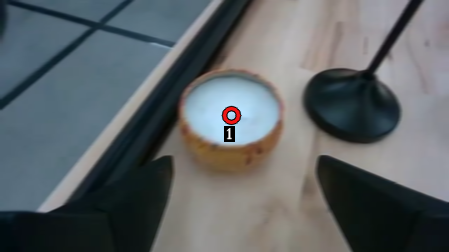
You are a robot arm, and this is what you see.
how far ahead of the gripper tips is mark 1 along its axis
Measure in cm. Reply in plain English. Ignoring sideways offset, mark 1 is ahead of the fingertips along the approach axis by 3.6 centimeters.
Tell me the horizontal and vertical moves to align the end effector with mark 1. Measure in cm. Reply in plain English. Lining the jaws up with mark 1 requires a translation of 0.7 centimeters left and 1.6 centimeters up.
